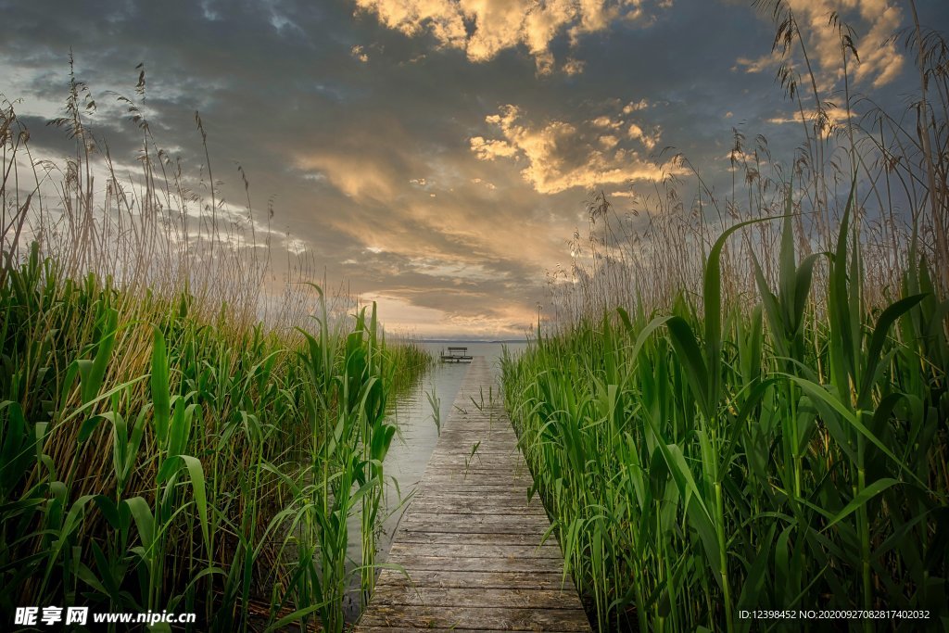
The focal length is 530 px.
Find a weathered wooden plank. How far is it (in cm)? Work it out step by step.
Location: (472, 598)
Endpoints: (373, 596), (578, 603)
Size in pixels = sqrt((578 - 373)**2 + (603 - 596)**2) = 205 px
Actual size ~ 118.0 cm
Distance from the camera = focal length * actual size / size in pixels = 530 * 118.0 / 205 = 305.1 cm
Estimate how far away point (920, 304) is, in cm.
236.6
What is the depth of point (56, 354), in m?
3.35
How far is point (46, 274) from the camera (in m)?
3.90
